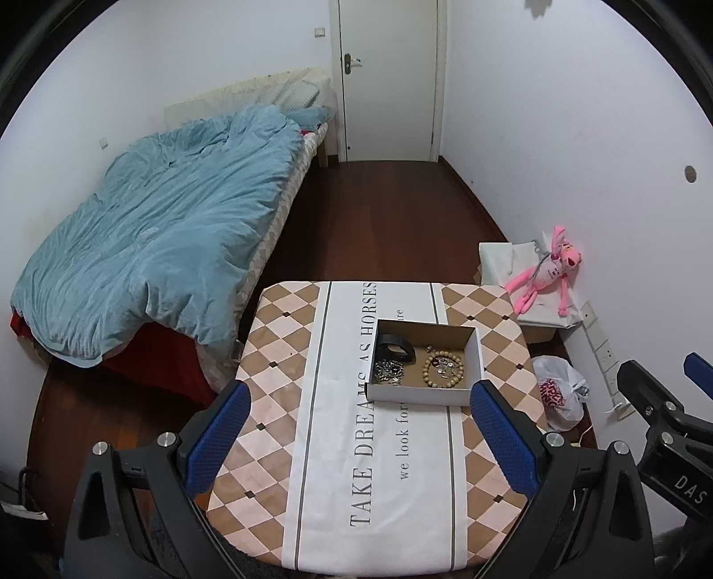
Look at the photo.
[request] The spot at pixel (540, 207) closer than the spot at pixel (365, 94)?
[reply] Yes
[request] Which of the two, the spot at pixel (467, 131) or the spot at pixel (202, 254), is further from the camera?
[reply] The spot at pixel (467, 131)
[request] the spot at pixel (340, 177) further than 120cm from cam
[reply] Yes
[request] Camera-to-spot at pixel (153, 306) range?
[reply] 42.2cm
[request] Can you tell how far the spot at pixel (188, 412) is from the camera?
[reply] 81.8cm
